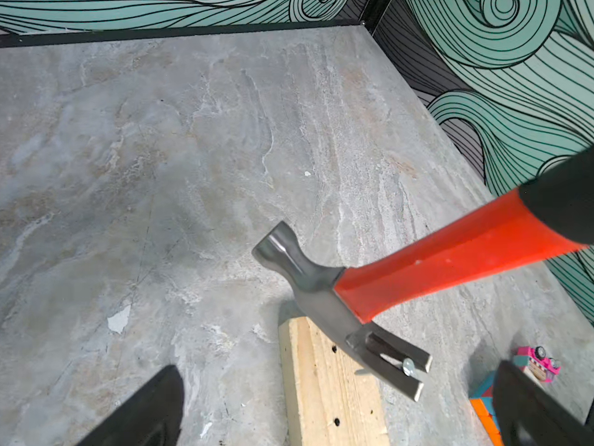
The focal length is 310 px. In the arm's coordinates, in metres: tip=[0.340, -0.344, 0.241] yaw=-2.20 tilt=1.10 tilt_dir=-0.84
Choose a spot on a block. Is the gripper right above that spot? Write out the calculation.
Block: pixel (332, 409)
Where the gripper would land: (235, 404)
Offset right in the image ~ 0.076 m
Offset up in the image ~ -0.004 m
Image right, in the arm's axes = (cos(yaw), sin(yaw)) = (cos(-2.20), sin(-2.20)) = (-0.589, -0.808)
Image up, in the arm's axes = (-sin(yaw), cos(yaw)) = (0.808, -0.589)
Move = offset right * image right + offset up * image up = 0.076 * (-0.589, -0.808) + (-0.004) * (0.808, -0.589) = (-0.048, -0.059) m
New position = tip + move = (0.340, -0.344) + (-0.048, -0.059) = (0.292, -0.403) m
Length of the move = sqrt((-0.048)**2 + (-0.059)**2) = 0.076 m
Lined up (within 0.02 m)? 0.076 >= 0.02, so no
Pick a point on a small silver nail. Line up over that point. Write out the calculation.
Small silver nail: pixel (407, 365)
Where the gripper would land: (235, 404)
Offset right in the image ~ 0.062 m
Offset up in the image ~ 0.012 m
Image right, in the arm's axes = (cos(yaw), sin(yaw)) = (cos(-2.20), sin(-2.20)) = (-0.589, -0.808)
Image up, in the arm's axes = (-sin(yaw), cos(yaw)) = (0.808, -0.589)
Move = offset right * image right + offset up * image up = 0.062 * (-0.589, -0.808) + 0.012 * (0.808, -0.589) = (-0.027, -0.057) m
New position = tip + move = (0.340, -0.344) + (-0.027, -0.057) = (0.313, -0.401) m
Length of the move = sqrt((-0.027)**2 + (-0.057)**2) = 0.063 m
Already lined up (within 0.02 m)? 0.063 >= 0.02, so no
